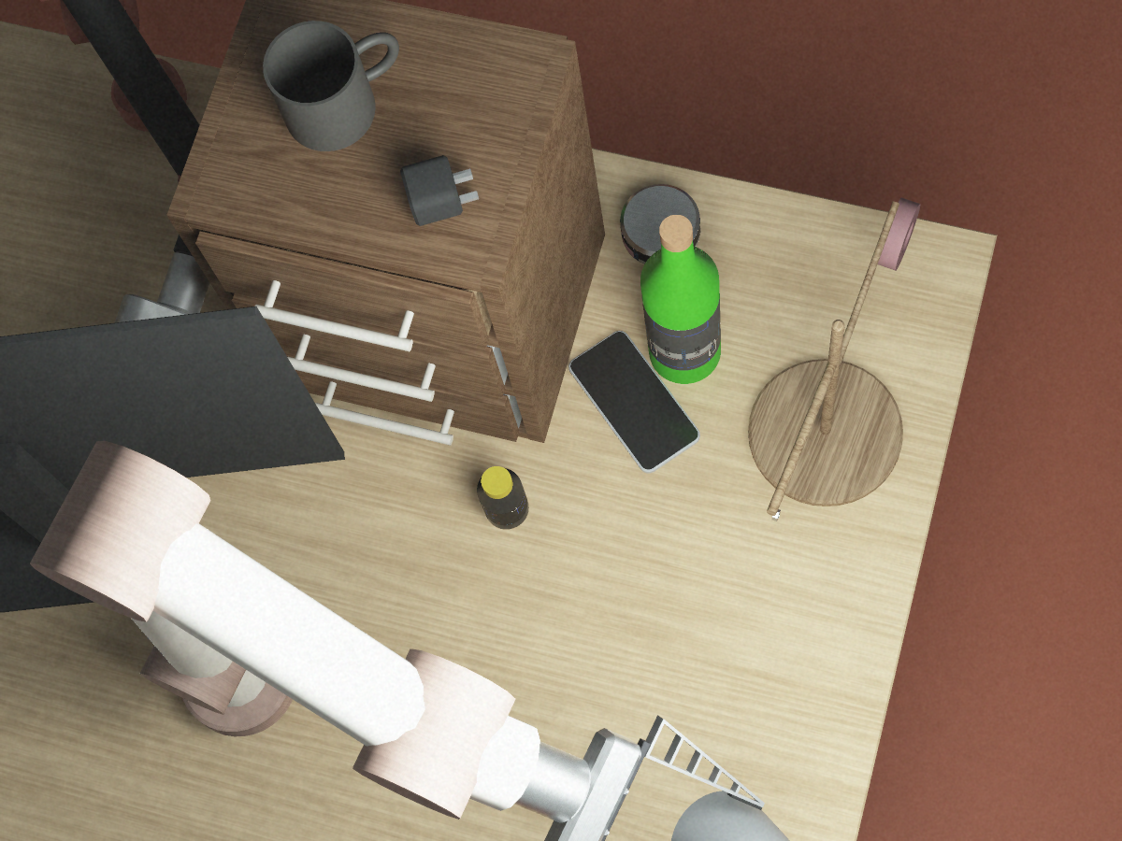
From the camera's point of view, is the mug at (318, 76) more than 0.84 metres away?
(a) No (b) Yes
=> (b)
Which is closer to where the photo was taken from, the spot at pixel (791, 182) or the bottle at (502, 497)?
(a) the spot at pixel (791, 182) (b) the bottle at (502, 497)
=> (b)
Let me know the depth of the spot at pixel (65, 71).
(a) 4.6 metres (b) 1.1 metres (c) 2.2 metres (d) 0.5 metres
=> (c)
